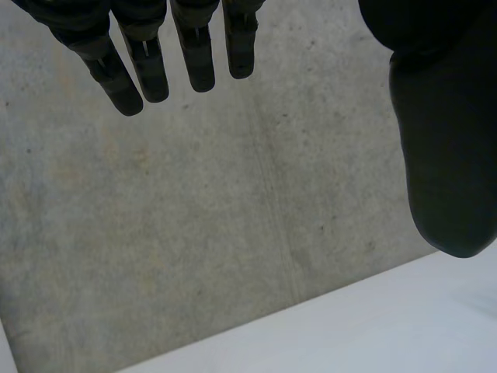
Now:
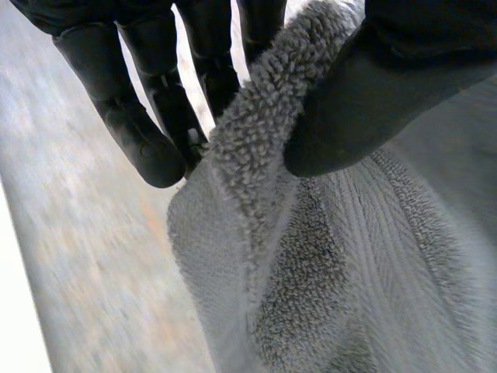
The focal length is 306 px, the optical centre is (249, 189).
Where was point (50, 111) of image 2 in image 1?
out of view
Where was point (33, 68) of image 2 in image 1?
out of view
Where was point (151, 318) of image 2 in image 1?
[54, 160]
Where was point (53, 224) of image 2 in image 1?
out of view
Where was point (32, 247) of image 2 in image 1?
out of view
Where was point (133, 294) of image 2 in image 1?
[39, 137]
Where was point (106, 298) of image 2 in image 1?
[12, 135]
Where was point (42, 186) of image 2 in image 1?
out of view
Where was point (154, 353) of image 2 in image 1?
[53, 187]
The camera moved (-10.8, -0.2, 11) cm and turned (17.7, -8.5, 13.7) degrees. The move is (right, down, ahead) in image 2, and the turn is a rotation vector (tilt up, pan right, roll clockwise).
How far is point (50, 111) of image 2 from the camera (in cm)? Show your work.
Match in image 1: out of view, so can't triangulate
Depth by eye ≈ 59.8 cm
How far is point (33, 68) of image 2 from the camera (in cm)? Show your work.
Match in image 1: out of view, so can't triangulate
Depth by eye ≈ 62.1 cm
